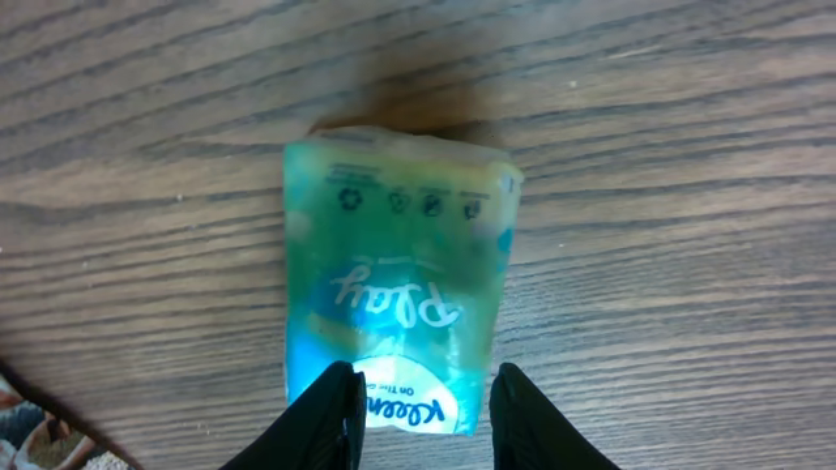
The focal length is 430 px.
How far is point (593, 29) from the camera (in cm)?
10.1
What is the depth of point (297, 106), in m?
0.108
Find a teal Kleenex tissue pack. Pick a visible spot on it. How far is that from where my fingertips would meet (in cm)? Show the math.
Where the fingertips would meet: at (415, 386), depth ≈ 9.5 cm
Teal Kleenex tissue pack: at (391, 299), depth ≈ 9.6 cm
Ahead = object depth - fingertip depth = 9.6 - 9.5 = 0.1 cm
Right of the fingertips ≈ -0.5 cm
Down from the fingertips ≈ -1.9 cm
Distance = sqrt(ahead^2 + right^2 + down^2) = sqrt(0.1^2 + (-0.5)^2 + (-1.9)^2) = 2.0 cm
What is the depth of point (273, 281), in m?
0.127
